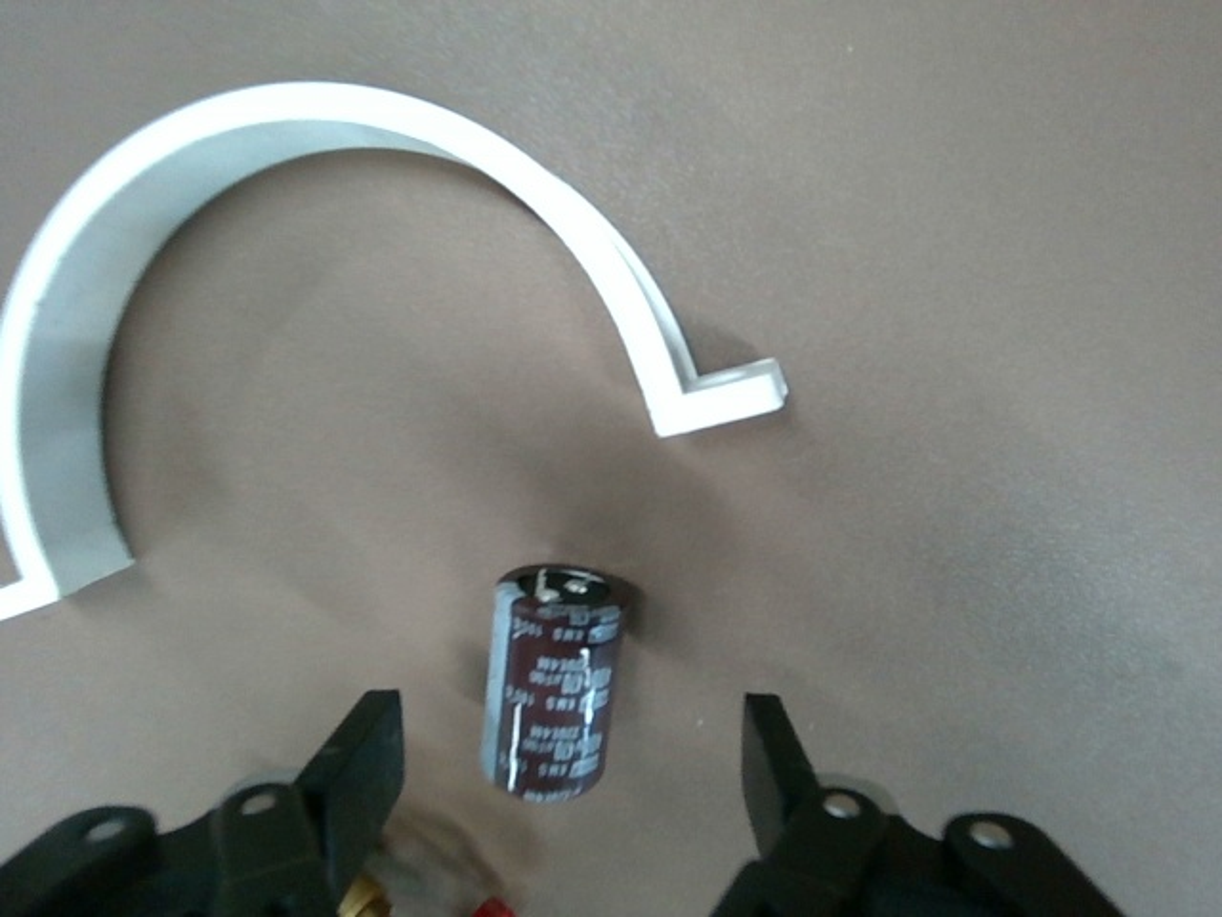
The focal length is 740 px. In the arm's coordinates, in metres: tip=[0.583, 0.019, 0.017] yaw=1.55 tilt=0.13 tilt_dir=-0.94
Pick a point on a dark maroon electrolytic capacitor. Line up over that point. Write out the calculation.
Dark maroon electrolytic capacitor: at (560, 681)
Going straight down, the gripper lands at: (570, 746)
Gap right in the picture ≈ -0.001 m
Gap up in the picture ≈ 0.017 m
Picture right, in the arm's axes = (cos(yaw), sin(yaw)) = (cos(1.55), sin(1.55)) = (0.021, 1.000)
Picture up, in the arm's axes = (-sin(yaw), cos(yaw)) = (-1.000, 0.021)
Move = gap right × picture right + gap up × picture up = -0.001 × (0.021, 1.000) + 0.017 × (-1.000, 0.021) = (-0.017, -0.001) m
Target = tip + move = (0.583, 0.019) + (-0.017, -0.001) = (0.566, 0.018) m
Distance to move = √((-0.017)² + (-0.001)²) = 0.017 m
Lined up to begin with (within 0.02 m)? 0.017 < 0.02, so yes
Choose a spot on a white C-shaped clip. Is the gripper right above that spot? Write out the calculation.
White C-shaped clip: at (312, 119)
Going straight down, the gripper lands at: (570, 746)
Gap right in the picture ≈ -0.053 m
Gap up in the picture ≈ 0.136 m
Picture right, in the arm's axes = (cos(yaw), sin(yaw)) = (cos(1.55), sin(1.55)) = (0.021, 1.000)
Picture up, in the arm's axes = (-sin(yaw), cos(yaw)) = (-1.000, 0.021)
Move = gap right × picture right + gap up × picture up = -0.053 × (0.021, 1.000) + 0.136 × (-1.000, 0.021) = (-0.137, -0.050) m
Target = tip + move = (0.583, 0.019) + (-0.137, -0.050) = (0.446, -0.031) m
Distance to move = √((-0.137)² + (-0.050)²) = 0.146 m
Lined up (within 0.02 m)? 0.146 ≥ 0.02, so no
